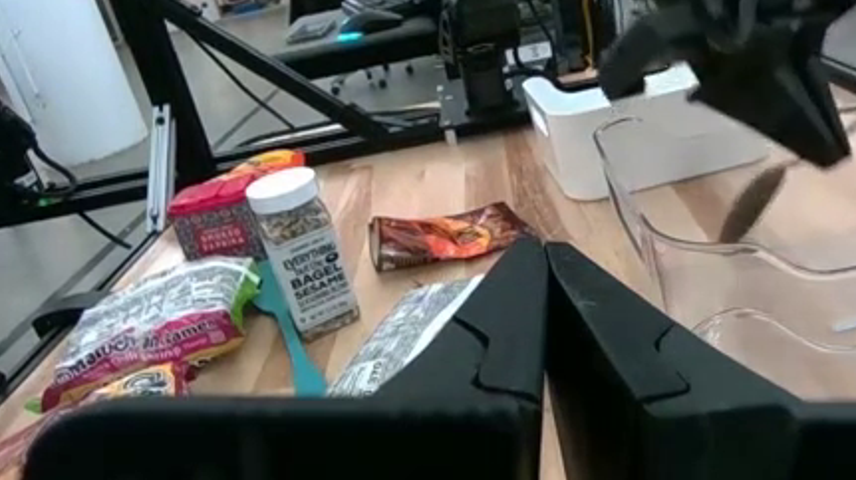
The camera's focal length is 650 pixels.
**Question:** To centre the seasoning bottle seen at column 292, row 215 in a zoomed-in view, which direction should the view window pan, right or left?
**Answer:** Left

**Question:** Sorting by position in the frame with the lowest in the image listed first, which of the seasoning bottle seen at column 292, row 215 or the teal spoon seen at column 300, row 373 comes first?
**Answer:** The teal spoon

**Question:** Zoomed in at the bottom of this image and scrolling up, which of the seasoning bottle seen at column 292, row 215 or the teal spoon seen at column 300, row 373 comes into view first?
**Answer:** The teal spoon

